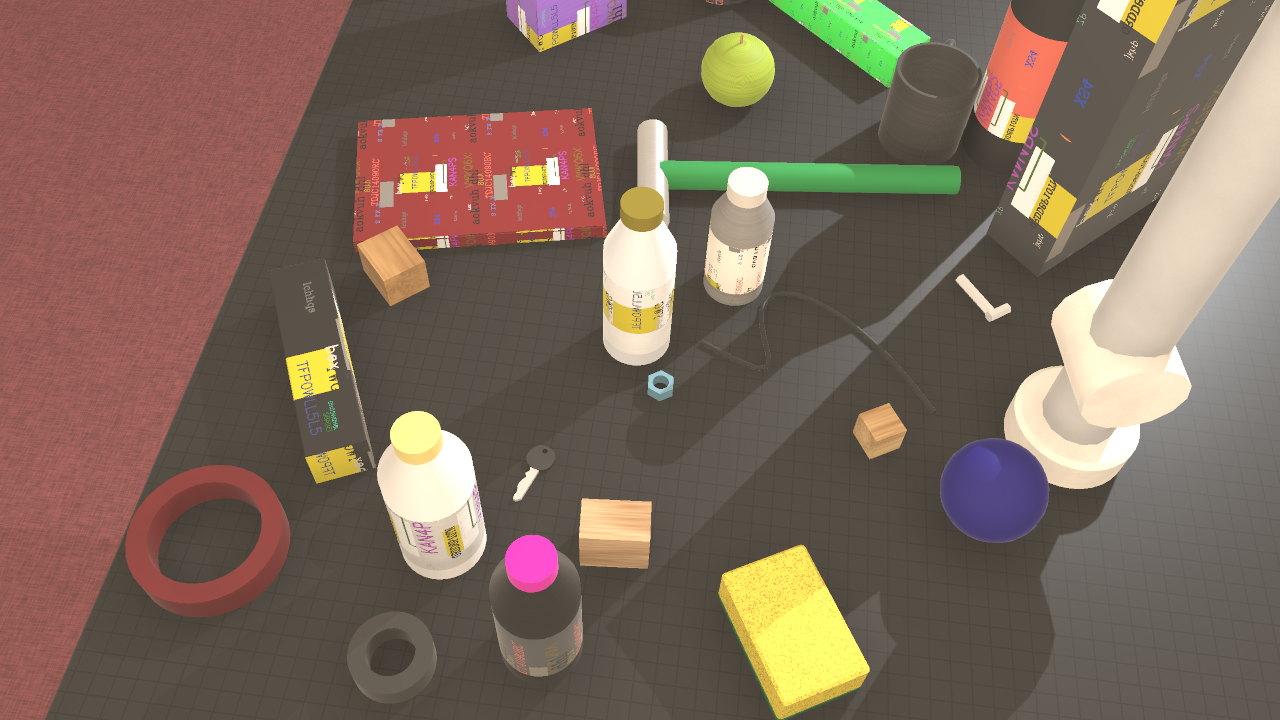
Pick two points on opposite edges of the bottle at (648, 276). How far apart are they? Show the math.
Actual span ≈ 5.1 cm
Edge pixels: (603, 276), (674, 276)
Apparent span = 674 - 603 = 71 px
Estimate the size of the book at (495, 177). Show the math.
Actual span ≈ 20.9 cm
Edge pixels: (355, 187), (599, 171)
Apparent span = √((599 - 355)² + (187 - 171)²) = 245 px
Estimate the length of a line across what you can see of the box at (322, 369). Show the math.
Actual span ≈ 4.5 cm
Edge pixels: (289, 377), (351, 363)
Apparent span = √((351 - 289)² + (377 - 363)²) = 64 px
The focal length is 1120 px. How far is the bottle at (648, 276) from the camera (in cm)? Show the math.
Distance from the camera = focal length · actual span / apparent span = 1120 · 5.1 / 71 = 80.5 cm
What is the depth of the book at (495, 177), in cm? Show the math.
Distance from the camera = focal length · actual span / apparent span = 1120 · 20.9 / 245 = 95.5 cm
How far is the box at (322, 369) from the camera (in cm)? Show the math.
Distance from the camera = focal length · actual span / apparent span = 1120 · 4.5 / 64 = 78.8 cm
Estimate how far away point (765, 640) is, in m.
0.716
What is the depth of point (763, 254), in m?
0.875
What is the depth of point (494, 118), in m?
1.013
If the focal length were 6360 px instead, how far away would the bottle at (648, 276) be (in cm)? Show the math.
Distance from the camera = focal length · actual span / apparent span = 6360 · 5.1 / 71 = 456.8 cm
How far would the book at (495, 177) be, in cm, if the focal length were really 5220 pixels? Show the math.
Distance from the camera = focal length · actual span / apparent span = 5220 · 20.9 / 245 = 445.3 cm
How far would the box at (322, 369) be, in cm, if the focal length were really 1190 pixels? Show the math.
Distance from the camera = focal length · actual span / apparent span = 1190 · 4.5 / 64 = 83.7 cm
